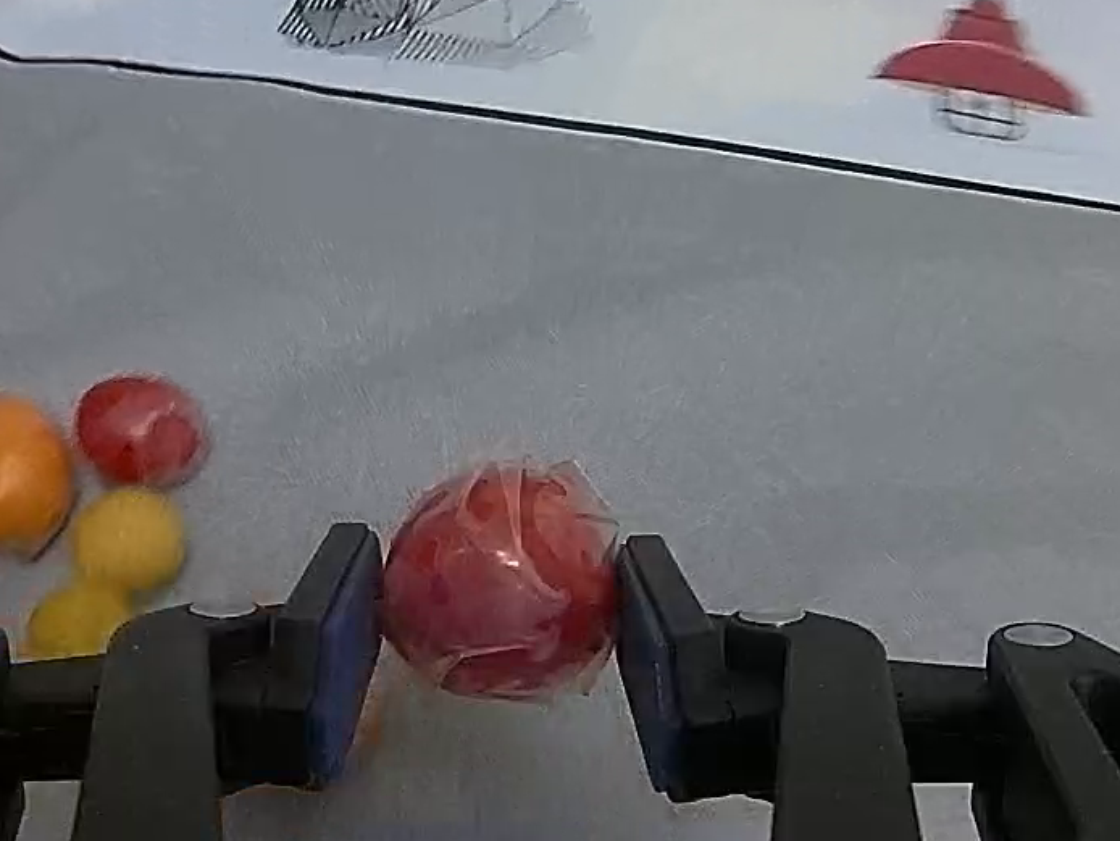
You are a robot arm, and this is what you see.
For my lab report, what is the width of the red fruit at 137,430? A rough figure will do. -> From the image, the width of the red fruit at 137,430 is estimated at 4 centimeters.
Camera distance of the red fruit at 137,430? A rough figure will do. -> The estimated depth of the red fruit at 137,430 from the camera is 30 centimeters.
